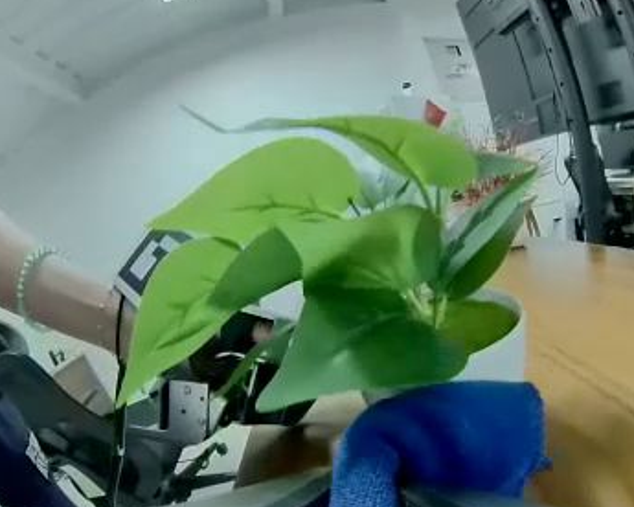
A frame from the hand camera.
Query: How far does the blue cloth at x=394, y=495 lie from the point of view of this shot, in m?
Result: It's about 0.063 meters away.
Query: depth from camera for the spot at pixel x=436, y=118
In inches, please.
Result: It's roughly 61.6 inches from the lens.
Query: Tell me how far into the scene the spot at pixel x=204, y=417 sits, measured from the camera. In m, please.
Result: I'd estimate 0.152 meters.
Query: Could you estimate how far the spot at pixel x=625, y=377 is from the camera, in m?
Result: Approximately 0.106 meters.
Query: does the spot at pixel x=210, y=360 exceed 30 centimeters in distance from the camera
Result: nope
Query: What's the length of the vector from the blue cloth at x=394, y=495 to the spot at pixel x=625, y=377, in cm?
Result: Estimated: 19.4 centimeters.
